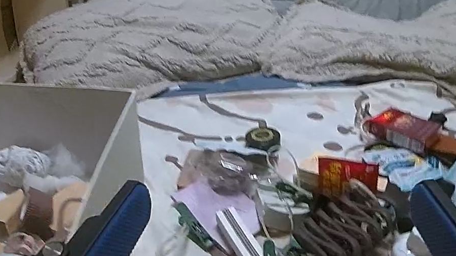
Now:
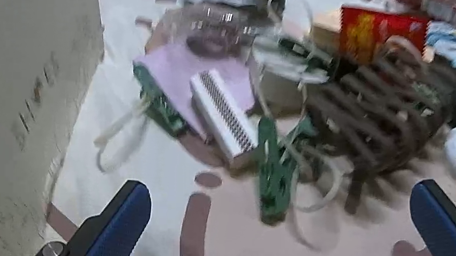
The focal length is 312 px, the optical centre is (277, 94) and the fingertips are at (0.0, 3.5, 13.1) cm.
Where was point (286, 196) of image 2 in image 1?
out of view
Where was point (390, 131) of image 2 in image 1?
[346, 246]
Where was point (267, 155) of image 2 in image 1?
out of view
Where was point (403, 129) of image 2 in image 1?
[354, 245]
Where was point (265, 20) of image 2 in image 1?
[265, 166]
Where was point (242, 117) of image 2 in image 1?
[252, 239]
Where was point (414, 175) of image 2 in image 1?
out of view
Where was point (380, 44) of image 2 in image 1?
[346, 182]
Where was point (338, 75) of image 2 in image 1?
[315, 208]
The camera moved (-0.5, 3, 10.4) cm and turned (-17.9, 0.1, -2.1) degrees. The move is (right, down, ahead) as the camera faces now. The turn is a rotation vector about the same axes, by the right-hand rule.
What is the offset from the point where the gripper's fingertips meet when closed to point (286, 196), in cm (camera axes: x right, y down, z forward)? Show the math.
Match in image 1: out of view, so can't triangulate
Estimated depth ≈ 15.3 cm
Right of the camera ≈ 0.5 cm
Down from the camera ≈ 5.2 cm
Offset = (right, down, depth) − fingertips = (0.5, 5.2, 15.3) − (0.0, 3.5, 13.1) = (0.5, 1.7, 2.2) cm
Would closing now pinch that exact spot? no
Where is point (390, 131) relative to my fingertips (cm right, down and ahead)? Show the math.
Match in image 1: (346, 246)
Lens distortion: noticeable, but triangulation still works here
With the camera's turn undone = (346, 246) rotated by (17.9, -0.1, 2.1) degrees = (336, 140)
Shift in x = 336 − 390 = -54 px
Pixels from centre = 336 − 277 = 59 px
Depth = (focal length × move right − pixels from centre × move ahead) ÷ shift = (312 × (-0.5) − 59 × 10.4) ÷ (-54) = (-156 − 613.6) ÷ (-54) = -769.6 ÷ (-54) = 14.3 cm
Right of the camera ≈ 5.5 cm
Down from the camera ≈ 1.8 cm
Offset = (right, down, depth) − fingertips = (5.5, 1.8, 14.3) − (0.0, 3.5, 13.1) = (5.5, -1.7, 1.2) cm
Would closing now pinch that exact spot? no
